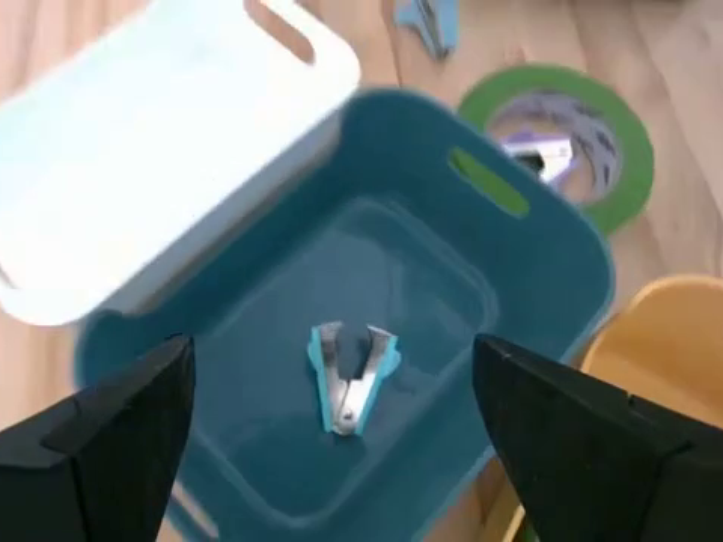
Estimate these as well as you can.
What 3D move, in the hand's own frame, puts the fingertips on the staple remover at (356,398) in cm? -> Right by 2.0 centimeters; down by 8.7 centimeters; forward by 11.4 centimeters
